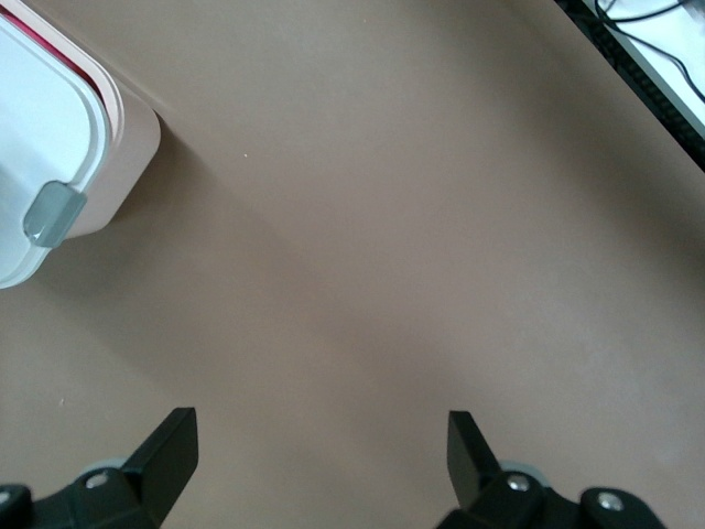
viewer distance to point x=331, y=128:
53.5 centimeters
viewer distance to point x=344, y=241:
55.8 centimeters
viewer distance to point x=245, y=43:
52.4 centimeters
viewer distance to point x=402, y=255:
55.7 centimeters
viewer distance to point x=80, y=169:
39.5 centimeters
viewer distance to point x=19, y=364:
61.3 centimeters
